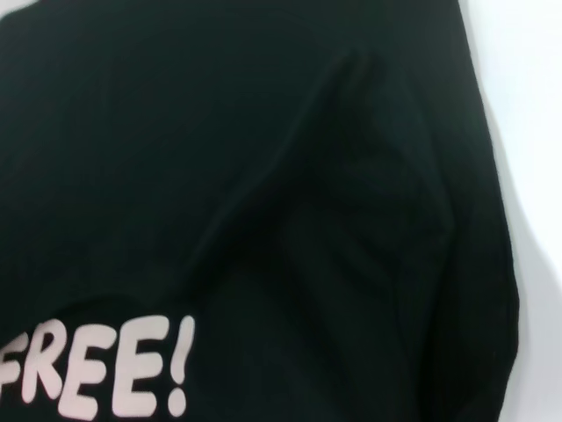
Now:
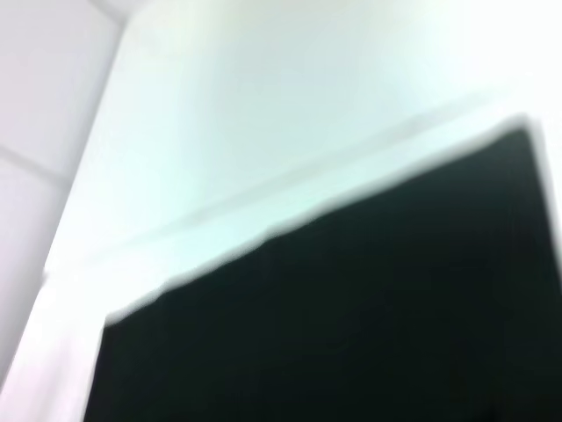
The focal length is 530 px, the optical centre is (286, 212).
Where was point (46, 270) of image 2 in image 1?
out of view
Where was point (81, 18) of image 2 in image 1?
out of view
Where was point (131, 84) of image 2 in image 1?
out of view
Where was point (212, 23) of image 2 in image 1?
out of view
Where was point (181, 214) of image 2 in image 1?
out of view
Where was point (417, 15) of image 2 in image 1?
out of view
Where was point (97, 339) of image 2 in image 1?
out of view
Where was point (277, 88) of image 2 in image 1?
out of view
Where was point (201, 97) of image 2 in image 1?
out of view
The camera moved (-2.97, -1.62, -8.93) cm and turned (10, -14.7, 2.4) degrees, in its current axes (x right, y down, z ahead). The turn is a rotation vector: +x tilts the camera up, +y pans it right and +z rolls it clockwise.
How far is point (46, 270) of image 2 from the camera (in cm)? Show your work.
In image 1: out of view, so can't triangulate
Depth by eye ≈ 91.4 cm
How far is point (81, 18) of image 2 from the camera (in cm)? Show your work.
In image 1: out of view, so can't triangulate
Depth by eye ≈ 112.1 cm
